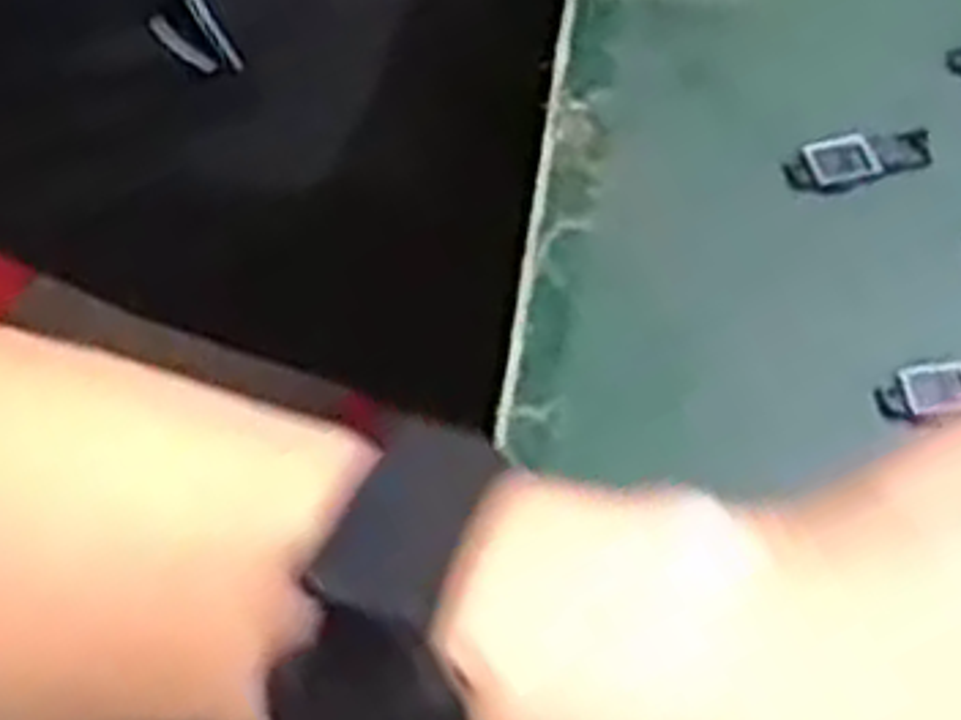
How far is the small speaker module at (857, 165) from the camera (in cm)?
47.9
